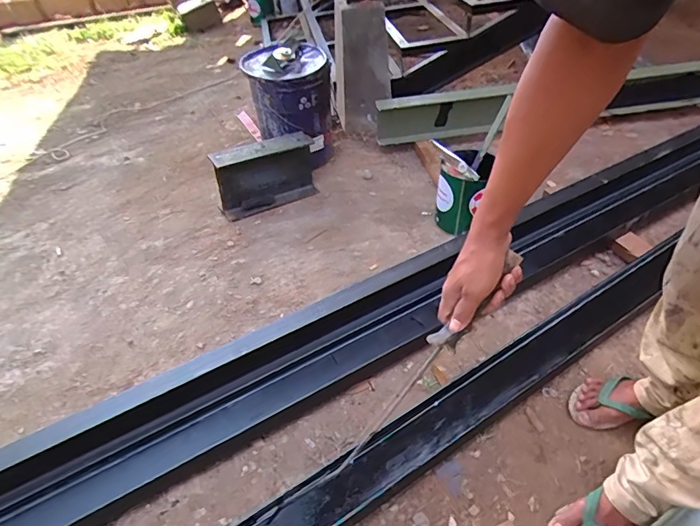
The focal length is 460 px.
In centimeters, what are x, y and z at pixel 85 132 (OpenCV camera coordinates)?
(-123.5, -60.9, 213.0)

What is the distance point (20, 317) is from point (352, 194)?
107.5 centimetres

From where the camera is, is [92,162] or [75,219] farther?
[92,162]

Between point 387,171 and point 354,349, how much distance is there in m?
0.90

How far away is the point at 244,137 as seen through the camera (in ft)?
6.57

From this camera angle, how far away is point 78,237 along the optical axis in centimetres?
151.1

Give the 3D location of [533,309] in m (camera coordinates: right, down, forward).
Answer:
(0.473, 0.120, 1.173)

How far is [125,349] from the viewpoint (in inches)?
45.40

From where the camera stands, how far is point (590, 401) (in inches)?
36.78

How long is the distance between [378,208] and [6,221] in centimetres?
132.3

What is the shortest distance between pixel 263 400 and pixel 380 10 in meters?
1.53

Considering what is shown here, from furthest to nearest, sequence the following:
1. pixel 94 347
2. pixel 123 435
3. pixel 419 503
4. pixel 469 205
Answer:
pixel 469 205 → pixel 94 347 → pixel 123 435 → pixel 419 503

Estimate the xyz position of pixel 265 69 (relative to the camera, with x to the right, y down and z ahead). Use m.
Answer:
(-0.287, -0.659, 1.557)

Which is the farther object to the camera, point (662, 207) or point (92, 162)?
point (92, 162)

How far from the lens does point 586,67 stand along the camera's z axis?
17.28 inches

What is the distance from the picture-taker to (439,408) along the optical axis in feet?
2.96

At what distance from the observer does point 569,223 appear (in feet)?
4.31

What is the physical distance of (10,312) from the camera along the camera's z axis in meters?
1.29

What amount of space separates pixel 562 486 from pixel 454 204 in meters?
0.78

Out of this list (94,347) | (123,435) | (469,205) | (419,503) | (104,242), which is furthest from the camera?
(104,242)

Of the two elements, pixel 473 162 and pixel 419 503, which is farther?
pixel 473 162

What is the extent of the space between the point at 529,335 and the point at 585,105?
655mm

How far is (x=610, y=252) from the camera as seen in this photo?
4.231ft
